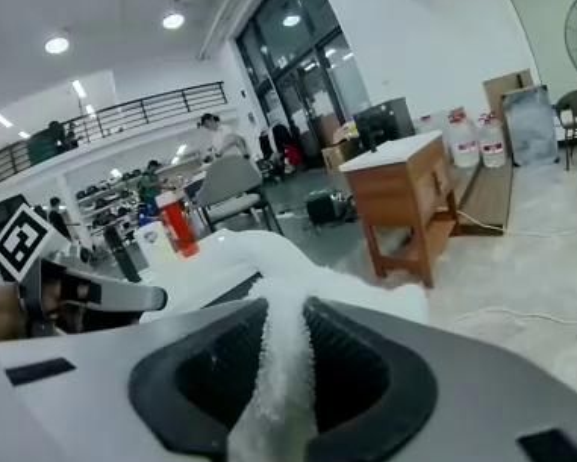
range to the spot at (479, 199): 60.8 in
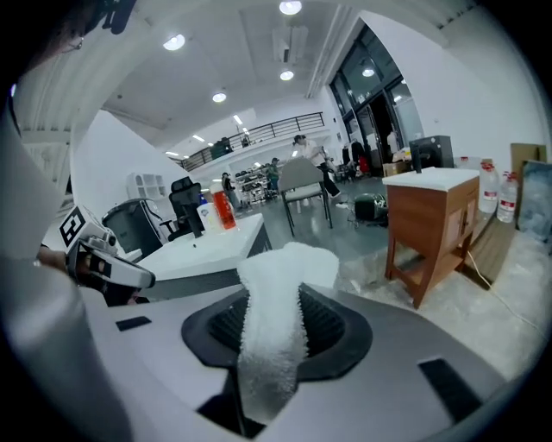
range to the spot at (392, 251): 28.4 in
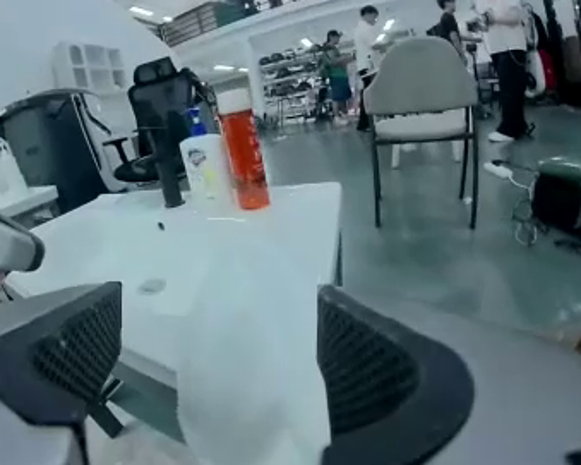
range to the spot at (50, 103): 38.1 in
